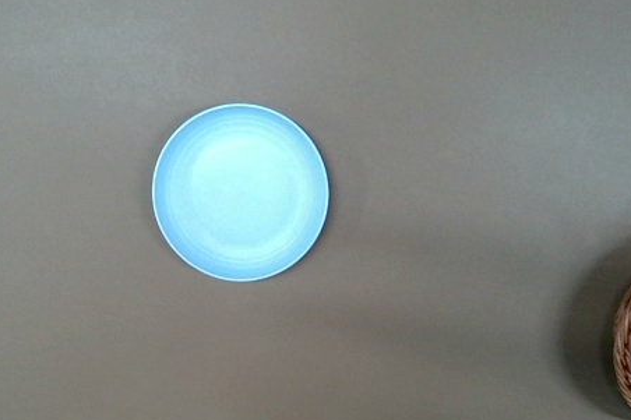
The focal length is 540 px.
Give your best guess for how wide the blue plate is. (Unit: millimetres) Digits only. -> 202
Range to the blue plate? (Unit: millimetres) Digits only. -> 630
